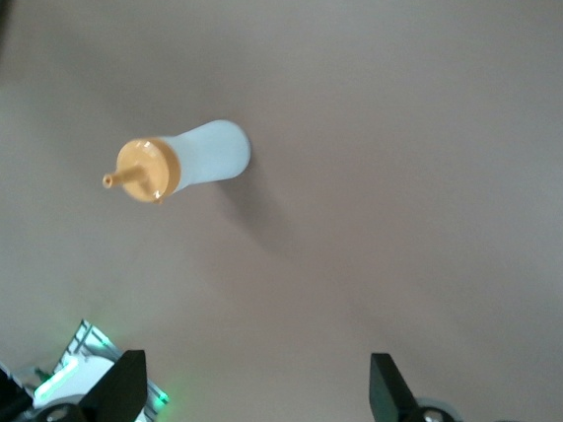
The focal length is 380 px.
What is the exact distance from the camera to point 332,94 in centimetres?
41.1

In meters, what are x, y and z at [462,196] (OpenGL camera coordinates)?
(0.188, 0.015, -0.391)

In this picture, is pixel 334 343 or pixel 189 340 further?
pixel 189 340

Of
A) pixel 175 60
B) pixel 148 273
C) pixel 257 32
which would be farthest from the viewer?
pixel 148 273

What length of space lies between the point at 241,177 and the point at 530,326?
364 millimetres

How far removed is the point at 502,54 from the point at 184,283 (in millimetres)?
463

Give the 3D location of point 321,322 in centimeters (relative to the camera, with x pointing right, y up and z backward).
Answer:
(5.2, -14.3, -48.2)

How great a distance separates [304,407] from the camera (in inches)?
20.69

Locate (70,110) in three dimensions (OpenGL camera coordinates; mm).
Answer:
(-294, 140, -536)

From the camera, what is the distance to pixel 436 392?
0.453 m

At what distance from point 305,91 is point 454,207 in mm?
202

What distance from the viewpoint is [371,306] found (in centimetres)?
45.4

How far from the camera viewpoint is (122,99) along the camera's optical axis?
502mm

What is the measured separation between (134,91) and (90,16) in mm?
108

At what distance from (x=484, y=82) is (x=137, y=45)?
15.61 inches

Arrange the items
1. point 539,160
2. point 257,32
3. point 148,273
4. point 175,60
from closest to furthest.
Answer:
point 539,160
point 257,32
point 175,60
point 148,273

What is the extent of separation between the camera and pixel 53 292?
643mm

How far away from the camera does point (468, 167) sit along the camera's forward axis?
0.382 m

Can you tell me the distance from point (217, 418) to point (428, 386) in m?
0.330

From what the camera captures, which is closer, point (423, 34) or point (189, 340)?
point (423, 34)

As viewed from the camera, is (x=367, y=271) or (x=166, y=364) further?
(x=166, y=364)

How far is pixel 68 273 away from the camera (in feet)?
2.030

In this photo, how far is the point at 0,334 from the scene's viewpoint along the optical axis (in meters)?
0.726
